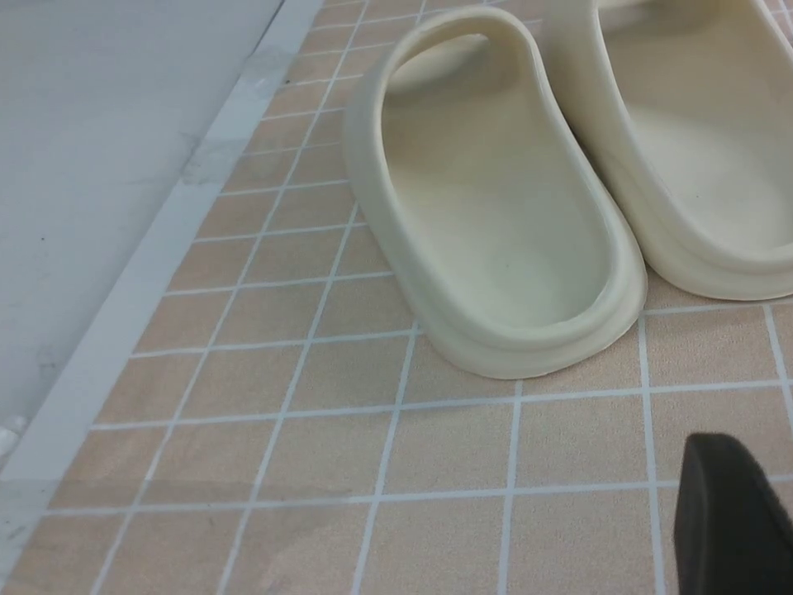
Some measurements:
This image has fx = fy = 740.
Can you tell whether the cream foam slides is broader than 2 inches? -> yes
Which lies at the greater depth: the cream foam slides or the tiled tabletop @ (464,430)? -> the cream foam slides
